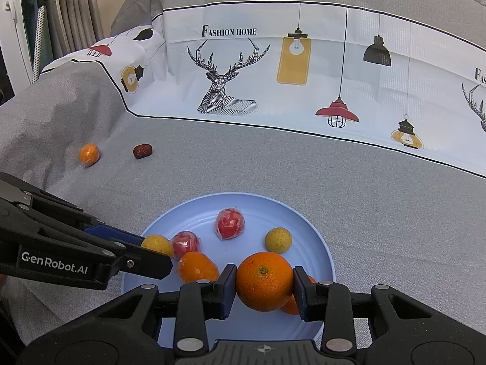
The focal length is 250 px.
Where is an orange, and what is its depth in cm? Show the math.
Position in the image: (264, 281)
Endpoints: (264, 251), (264, 311)
Size in pixels = 311 - 251 = 60 px
Real size ~ 3.3 cm
Distance from the camera = focal length * real size / size in pixels = 250 * 3.3 / 60 = 13.8 cm
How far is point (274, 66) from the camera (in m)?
0.456
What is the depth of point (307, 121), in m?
0.428
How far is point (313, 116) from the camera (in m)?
0.433
